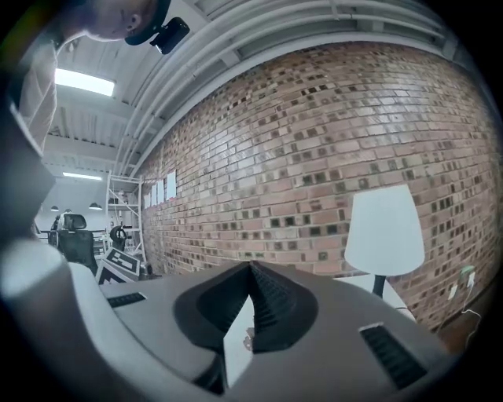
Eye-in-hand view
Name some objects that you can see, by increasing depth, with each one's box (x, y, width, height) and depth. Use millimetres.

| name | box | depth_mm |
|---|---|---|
| white paper sheet | [166, 170, 11, 30] | 1070 |
| white paper sheet | [156, 180, 9, 24] | 1234 |

